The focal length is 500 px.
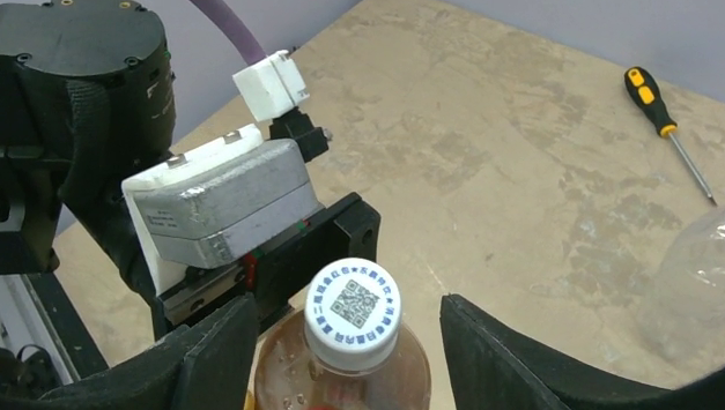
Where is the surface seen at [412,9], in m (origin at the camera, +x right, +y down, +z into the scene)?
(0.082, -0.325, 0.823)

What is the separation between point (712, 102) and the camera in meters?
0.592

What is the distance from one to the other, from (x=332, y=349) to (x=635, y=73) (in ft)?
1.999

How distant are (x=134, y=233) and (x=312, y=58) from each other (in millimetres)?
638

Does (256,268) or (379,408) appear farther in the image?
(256,268)

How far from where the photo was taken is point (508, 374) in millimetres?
86

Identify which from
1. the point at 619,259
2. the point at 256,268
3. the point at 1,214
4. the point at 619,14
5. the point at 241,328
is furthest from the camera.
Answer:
the point at 619,14

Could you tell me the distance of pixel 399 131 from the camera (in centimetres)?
67.1

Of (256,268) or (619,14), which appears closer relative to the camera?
(256,268)

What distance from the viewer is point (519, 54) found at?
0.707m

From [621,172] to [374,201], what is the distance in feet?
0.930

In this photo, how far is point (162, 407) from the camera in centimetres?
7.3

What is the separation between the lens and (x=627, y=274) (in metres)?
0.499

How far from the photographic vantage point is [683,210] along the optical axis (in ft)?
1.715

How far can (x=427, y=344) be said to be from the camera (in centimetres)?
50.3

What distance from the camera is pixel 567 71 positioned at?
2.196 feet

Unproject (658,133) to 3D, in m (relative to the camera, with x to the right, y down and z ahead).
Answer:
(0.343, -0.083, 0.580)

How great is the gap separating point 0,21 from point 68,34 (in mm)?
26

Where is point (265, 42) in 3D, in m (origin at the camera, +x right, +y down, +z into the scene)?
(-0.159, -0.267, 0.807)

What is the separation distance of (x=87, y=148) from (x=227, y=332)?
0.410ft

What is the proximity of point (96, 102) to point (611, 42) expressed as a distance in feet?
2.146

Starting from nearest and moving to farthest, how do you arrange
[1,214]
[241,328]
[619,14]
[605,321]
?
[241,328]
[1,214]
[605,321]
[619,14]

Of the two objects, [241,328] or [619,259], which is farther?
[619,259]
